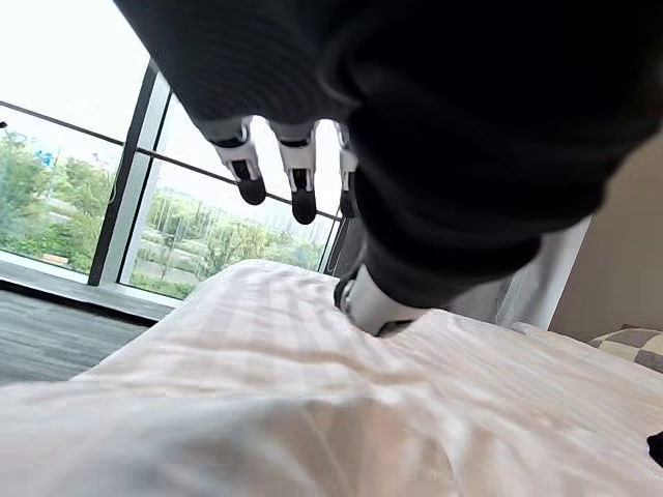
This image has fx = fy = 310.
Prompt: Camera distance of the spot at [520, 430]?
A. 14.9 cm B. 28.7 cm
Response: B

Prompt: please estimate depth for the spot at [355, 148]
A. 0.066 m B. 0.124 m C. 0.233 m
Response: A

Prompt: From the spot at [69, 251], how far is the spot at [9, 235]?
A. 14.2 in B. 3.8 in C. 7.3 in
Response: A

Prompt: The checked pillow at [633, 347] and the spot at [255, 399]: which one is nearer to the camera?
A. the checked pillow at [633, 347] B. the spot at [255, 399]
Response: B

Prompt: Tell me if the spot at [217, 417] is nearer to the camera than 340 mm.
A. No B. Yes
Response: B

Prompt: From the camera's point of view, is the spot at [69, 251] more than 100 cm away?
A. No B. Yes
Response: B

